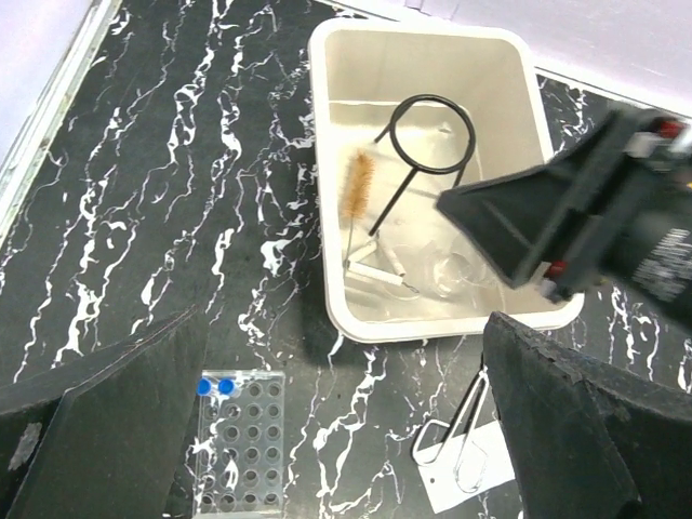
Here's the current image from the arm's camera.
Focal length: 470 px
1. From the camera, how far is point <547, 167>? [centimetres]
Roughly 22.8 centimetres from the viewpoint.
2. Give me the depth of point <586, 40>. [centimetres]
Estimated at 60.2 centimetres.
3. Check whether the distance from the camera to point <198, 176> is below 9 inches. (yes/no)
no
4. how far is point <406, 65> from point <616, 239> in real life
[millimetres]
~332 millimetres
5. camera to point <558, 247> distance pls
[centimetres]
23.6 centimetres, roughly.
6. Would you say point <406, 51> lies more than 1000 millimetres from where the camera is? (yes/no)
no
